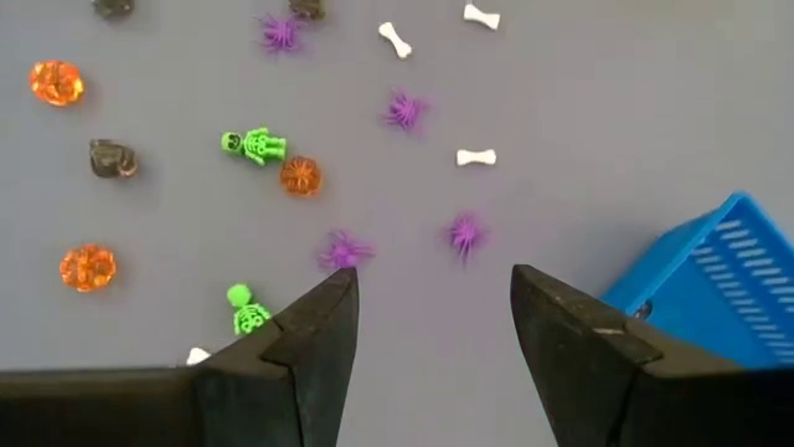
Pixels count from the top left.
Operator: Relative to the blue basket seen at column 712, row 275, is the white bone seen at column 387, row 31 on the left or the right in the image?
Robot: Left
Operator: Relative to the photo, should the white bone seen at column 387, row 31 be pushed down or up so it arrives at the blue basket seen at column 712, row 275?
Robot: Down
Operator: Does a forward move of 100 millimetres take the gripper's fingertips past the white bone seen at column 387, row 31? Write 1 for yes and 0 for no.
Robot: 0
